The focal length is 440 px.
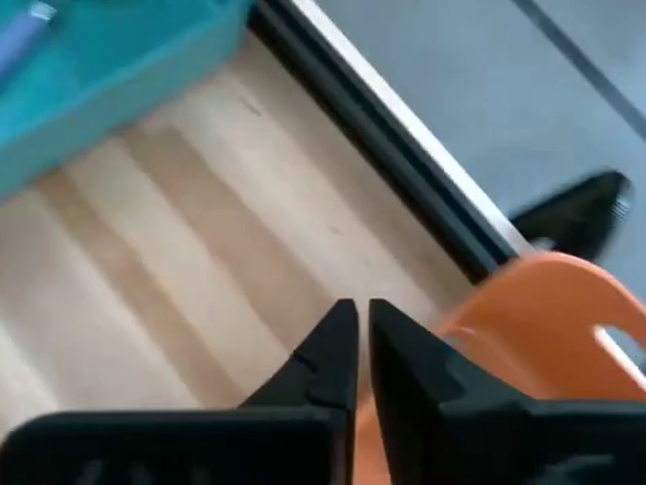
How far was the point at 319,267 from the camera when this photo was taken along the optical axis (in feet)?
0.715

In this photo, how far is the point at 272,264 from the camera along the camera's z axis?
0.214 m

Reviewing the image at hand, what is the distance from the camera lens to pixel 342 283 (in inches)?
8.58

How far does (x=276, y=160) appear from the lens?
22.9 centimetres

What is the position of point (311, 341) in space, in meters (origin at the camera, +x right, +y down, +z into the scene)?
(-0.002, 0.018, 0.079)

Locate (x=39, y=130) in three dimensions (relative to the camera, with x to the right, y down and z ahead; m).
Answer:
(-0.108, -0.043, 0.165)

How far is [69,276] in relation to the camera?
0.196 metres

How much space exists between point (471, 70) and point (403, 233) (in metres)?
1.027

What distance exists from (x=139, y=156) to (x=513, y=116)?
1080 millimetres

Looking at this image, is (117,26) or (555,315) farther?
(117,26)

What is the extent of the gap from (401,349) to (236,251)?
0.488 feet

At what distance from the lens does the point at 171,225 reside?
0.210 metres

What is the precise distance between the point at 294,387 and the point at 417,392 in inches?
0.73

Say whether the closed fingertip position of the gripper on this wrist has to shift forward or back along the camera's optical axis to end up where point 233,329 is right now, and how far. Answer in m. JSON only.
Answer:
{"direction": "forward", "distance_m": 0.094}

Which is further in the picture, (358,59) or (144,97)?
(358,59)

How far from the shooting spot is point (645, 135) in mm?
1156

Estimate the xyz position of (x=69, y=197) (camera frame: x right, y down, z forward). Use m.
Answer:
(-0.120, -0.021, 0.205)

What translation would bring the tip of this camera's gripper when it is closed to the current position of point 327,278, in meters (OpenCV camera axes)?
(-0.008, -0.001, 0.108)

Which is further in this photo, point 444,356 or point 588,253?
point 588,253

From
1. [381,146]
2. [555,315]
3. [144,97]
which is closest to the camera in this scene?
[555,315]

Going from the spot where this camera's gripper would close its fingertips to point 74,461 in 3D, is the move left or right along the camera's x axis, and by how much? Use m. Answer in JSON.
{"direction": "left", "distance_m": 0.031}

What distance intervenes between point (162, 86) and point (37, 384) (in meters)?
0.142

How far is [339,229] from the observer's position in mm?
225

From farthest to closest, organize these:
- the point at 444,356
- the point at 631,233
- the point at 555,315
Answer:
the point at 631,233
the point at 555,315
the point at 444,356

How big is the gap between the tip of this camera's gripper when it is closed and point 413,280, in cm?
12.2

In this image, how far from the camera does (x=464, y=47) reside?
111.8 centimetres

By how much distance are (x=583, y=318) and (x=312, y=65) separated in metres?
0.175
